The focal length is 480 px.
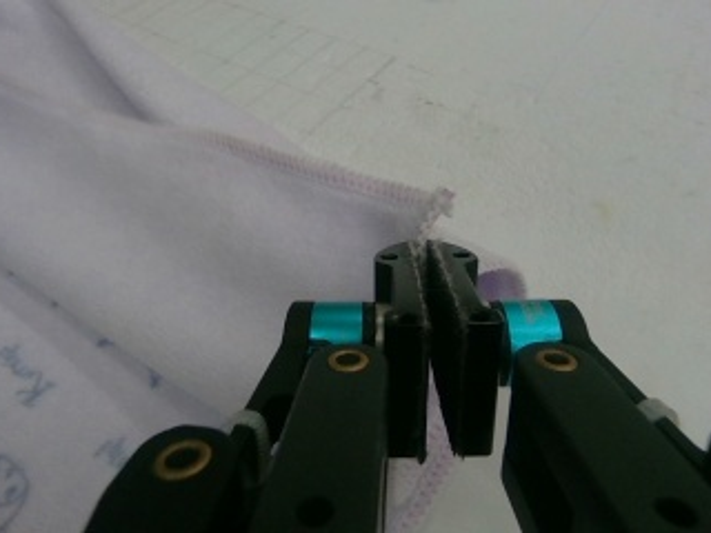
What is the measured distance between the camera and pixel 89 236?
0.176 m

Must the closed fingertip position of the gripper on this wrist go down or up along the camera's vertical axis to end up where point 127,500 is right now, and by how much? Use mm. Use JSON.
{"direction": "down", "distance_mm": 17}

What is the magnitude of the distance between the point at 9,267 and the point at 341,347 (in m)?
0.163

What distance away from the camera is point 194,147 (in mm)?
177

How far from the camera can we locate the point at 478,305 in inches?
3.18

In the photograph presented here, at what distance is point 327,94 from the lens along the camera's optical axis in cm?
23.7

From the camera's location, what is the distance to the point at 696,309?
155 mm

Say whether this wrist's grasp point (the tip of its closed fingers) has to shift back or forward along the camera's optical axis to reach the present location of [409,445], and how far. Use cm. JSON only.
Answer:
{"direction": "back", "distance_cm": 3.1}

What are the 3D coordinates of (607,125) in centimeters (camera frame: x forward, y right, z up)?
(21.1, 11.2, 6.3)

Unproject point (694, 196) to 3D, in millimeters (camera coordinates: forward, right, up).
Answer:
(184, 133, 27)

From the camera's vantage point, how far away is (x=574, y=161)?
0.652ft

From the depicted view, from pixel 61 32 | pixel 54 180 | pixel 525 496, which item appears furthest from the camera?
pixel 61 32

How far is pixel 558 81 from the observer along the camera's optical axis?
9.11 inches

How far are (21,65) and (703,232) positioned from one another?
1.088 ft

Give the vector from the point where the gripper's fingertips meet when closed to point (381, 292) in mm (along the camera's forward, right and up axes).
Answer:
(-11, -7, 1)

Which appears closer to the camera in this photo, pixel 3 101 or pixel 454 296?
pixel 454 296

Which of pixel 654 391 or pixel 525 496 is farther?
pixel 654 391

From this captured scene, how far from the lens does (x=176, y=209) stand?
0.171m

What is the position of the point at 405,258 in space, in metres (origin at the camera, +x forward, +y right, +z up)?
(0.103, 0.011, 0.002)

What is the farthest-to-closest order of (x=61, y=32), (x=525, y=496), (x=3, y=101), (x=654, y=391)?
(x=61, y=32)
(x=3, y=101)
(x=654, y=391)
(x=525, y=496)

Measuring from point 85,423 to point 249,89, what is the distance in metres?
0.172

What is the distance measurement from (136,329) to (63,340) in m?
0.028

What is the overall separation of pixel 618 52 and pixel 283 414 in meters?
0.262

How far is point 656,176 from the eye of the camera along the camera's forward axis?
191 millimetres

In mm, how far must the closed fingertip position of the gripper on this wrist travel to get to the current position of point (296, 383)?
46

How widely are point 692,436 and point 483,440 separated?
9.2 centimetres

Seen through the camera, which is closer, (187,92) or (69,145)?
(69,145)
